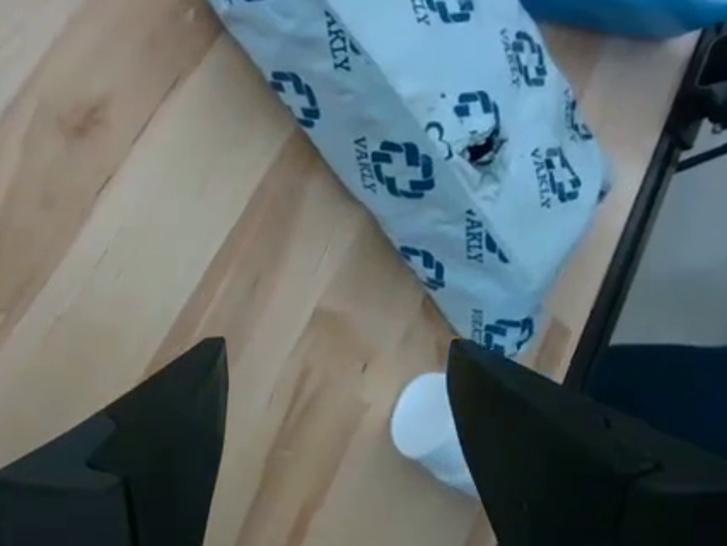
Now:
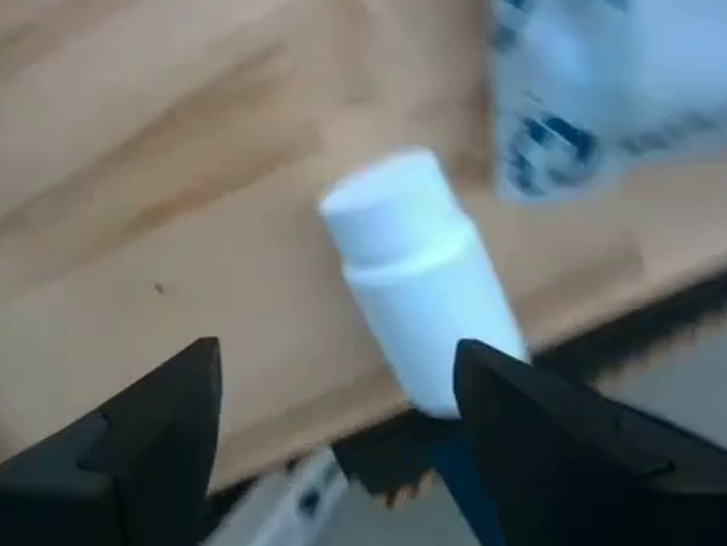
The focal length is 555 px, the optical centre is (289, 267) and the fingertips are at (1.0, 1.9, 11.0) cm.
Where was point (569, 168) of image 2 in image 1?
[521, 337]
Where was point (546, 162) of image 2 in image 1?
[510, 343]
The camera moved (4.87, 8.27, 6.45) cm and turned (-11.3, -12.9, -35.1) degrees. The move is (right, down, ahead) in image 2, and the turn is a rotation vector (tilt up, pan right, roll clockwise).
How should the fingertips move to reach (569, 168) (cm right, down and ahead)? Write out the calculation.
Same point in image 1: (521, 337)
Lens distortion: small
Without the rotation = (521, 337) rotated by (11.3, 12.9, 35.1) degrees = (607, 405)
Shift in y = 405 - 168 = 237 px
Pixels from centre = 405 - 267 = 138 px
Depth = (focal length * move down - pixels from centre * move ahead) / shift = (555 * 8.27 - 138 * 6.45) / 237 = (4589.85 - 890.1) / 237 = 3699.75 / 237 = 15.6 cm
Right of the camera = (x - centre x) * depth / focal length = (569 - 289) * 15.6 / 555 = 7.9 cm
Down from the camera = (y - centre y) * depth / focal length = (168 - 267) * 15.6 / 555 = -2.8 cm
From the fingertips = (right, down, depth) - fingertips = (7.9, -2.8, 15.6) - (1.0, 1.9, 11.0) = (6.9, -4.7, 4.6) cm
Would the fingertips close on that exact spot? no
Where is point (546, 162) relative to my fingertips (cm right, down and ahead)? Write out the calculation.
Same point in image 1: (510, 343)
Lens distortion: small
Without the rotation = (510, 343) rotated by (11.3, 12.9, 35.1) degrees = (592, 403)
Shift in y = 403 - 162 = 241 px
Pixels from centre = 403 - 267 = 136 px
Depth = (focal length * move down - pixels from centre * move ahead) / shift = (555 * 8.27 - 136 * 6.45) / 241 = (4589.85 - 877.2) / 241 = 3712.65 / 241 = 15.4 cm
Right of the camera = (x - centre x) * depth / focal length = (546 - 289) * 15.4 / 555 = 7.1 cm
Down from the camera = (y - centre y) * depth / focal length = (162 - 267) * 15.4 / 555 = -2.9 cm
From the fingertips = (right, down, depth) - fingertips = (7.1, -2.9, 15.4) - (1.0, 1.9, 11.0) = (6.1, -4.8, 4.4) cm
Would the fingertips close on that exact spot? no
